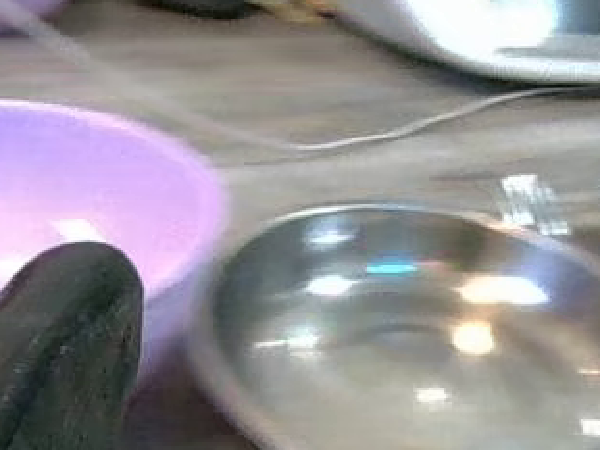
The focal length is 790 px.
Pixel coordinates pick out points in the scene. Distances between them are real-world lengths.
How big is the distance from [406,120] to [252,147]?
0.119 meters

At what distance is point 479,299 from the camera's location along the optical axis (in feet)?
0.934

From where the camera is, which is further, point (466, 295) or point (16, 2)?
point (16, 2)

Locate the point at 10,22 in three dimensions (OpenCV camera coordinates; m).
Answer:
(-0.195, -0.137, 0.544)

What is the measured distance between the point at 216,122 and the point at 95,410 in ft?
1.233

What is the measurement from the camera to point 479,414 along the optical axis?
24.3 cm

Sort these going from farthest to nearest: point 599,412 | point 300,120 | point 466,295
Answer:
point 300,120 → point 466,295 → point 599,412

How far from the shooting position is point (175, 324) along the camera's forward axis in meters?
0.203

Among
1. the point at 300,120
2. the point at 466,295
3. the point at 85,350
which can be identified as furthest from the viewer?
the point at 300,120

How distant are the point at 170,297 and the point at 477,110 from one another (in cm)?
38.4

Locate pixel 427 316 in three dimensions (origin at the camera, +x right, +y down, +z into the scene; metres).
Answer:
(0.047, 0.033, 0.281)

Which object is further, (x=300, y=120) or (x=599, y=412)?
(x=300, y=120)

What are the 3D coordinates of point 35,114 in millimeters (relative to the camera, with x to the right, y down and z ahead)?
(-88, -37, 269)

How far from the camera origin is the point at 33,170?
0.882 ft

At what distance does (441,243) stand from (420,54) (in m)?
0.368

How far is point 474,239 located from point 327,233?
0.057m

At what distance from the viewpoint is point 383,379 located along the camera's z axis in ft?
0.832

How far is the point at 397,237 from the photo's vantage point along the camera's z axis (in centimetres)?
29.5

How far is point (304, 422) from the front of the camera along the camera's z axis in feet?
0.749

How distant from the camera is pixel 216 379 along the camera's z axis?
21.1 centimetres

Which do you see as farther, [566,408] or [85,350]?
[566,408]

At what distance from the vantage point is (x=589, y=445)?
0.227 m

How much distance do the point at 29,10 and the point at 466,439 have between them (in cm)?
44.3
